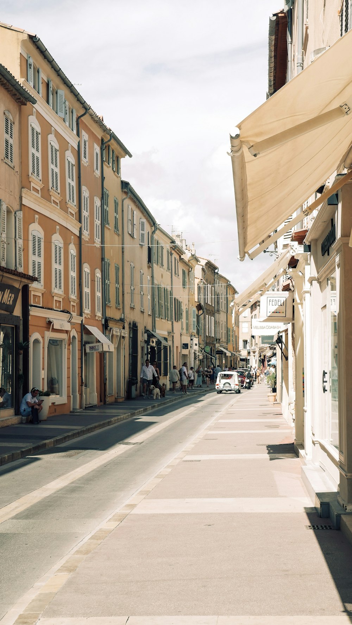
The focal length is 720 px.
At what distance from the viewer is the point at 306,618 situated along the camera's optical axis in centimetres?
466

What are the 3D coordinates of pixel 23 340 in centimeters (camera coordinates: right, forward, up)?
(-451, 2111, -82)

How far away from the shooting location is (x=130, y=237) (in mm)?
37750

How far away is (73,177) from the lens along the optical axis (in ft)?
89.2

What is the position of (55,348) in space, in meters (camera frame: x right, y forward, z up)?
(-4.17, 24.69, -1.25)

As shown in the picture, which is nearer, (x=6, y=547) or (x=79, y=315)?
(x=6, y=547)

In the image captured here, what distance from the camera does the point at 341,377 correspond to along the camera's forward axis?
7625mm

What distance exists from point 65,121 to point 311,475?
775 inches

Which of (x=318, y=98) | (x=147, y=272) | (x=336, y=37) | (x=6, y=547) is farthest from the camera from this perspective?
(x=147, y=272)

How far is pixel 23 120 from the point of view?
21.6 m

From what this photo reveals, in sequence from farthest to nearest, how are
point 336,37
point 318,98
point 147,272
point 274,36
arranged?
point 147,272 > point 274,36 > point 336,37 > point 318,98

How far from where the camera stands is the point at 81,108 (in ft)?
92.7

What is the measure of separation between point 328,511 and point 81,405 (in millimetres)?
20229

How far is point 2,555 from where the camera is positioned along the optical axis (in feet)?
22.1

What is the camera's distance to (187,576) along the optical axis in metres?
5.71

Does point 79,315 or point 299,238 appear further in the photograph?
point 79,315

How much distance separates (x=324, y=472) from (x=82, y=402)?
1836 cm

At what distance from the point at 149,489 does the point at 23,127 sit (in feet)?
48.5

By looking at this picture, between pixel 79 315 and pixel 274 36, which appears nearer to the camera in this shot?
pixel 274 36

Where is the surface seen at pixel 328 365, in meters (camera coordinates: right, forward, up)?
(2.05, 9.60, -0.71)

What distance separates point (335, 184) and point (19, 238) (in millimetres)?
16283

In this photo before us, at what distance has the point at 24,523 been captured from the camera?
818 cm

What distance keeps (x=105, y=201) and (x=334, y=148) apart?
2816 cm
